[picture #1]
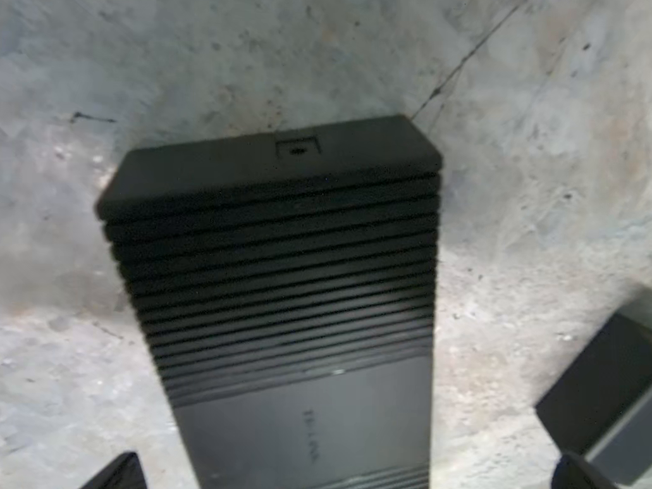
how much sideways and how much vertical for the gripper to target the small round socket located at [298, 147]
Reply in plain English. 0.4 inches left and 2.4 inches up in the gripper's own frame.
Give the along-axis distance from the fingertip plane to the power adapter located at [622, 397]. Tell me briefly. 1.6 inches forward.
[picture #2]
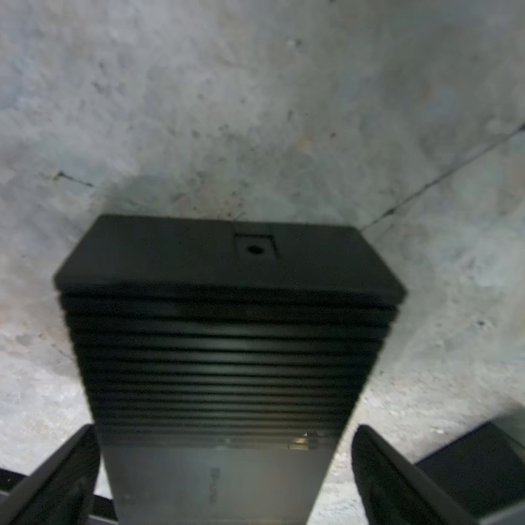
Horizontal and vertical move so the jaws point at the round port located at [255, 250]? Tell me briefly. It needs 0.3 inches right and 2.4 inches up.
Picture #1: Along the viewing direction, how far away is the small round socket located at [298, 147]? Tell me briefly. Somewhere near 3.6 inches.
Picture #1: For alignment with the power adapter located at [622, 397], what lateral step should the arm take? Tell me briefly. Probably 3.6 inches right.
